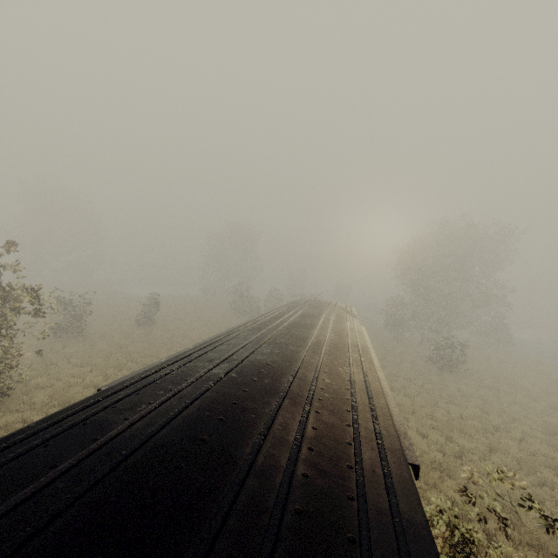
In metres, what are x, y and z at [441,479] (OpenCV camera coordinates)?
(5.62, 6.95, 9.65)

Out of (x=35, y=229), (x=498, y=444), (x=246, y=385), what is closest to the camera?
(x=246, y=385)

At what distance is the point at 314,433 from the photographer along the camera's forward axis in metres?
2.65

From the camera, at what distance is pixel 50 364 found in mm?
16734

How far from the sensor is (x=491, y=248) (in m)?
31.0

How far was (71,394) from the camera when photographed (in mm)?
12508

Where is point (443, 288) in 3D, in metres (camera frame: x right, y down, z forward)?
(15.83, 0.88, 26.88)

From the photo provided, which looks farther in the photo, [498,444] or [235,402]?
[498,444]

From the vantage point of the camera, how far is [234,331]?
22.3 ft

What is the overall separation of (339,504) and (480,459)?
14.1m

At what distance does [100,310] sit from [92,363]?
18.2m

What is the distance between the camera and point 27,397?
488 inches

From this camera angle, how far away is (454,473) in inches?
408

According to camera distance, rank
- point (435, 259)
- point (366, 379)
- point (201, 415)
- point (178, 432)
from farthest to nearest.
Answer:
point (435, 259) → point (366, 379) → point (201, 415) → point (178, 432)

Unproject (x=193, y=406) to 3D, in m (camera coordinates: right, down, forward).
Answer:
(-0.86, 1.27, 2.78)

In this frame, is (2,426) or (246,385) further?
(2,426)

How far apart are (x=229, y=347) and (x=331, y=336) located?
2.79m

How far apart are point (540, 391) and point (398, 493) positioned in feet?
85.0

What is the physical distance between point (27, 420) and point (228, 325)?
20.3 metres

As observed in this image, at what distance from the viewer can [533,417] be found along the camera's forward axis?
15.4 meters

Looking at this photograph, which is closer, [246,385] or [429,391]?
[246,385]

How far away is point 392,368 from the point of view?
2230 centimetres
